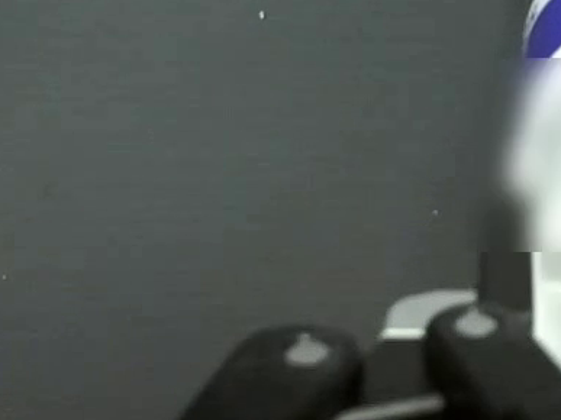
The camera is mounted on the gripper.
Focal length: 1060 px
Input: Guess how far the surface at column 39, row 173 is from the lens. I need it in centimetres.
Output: Approximately 42.6 cm.
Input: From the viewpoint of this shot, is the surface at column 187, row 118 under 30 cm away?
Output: No.
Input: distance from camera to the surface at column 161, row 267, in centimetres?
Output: Approximately 43.5 cm.
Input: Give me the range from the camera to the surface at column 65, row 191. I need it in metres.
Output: Approximately 0.428 m.
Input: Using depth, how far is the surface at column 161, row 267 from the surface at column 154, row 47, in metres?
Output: Approximately 0.090 m.
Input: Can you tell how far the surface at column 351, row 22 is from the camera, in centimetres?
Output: Approximately 37.1 cm.
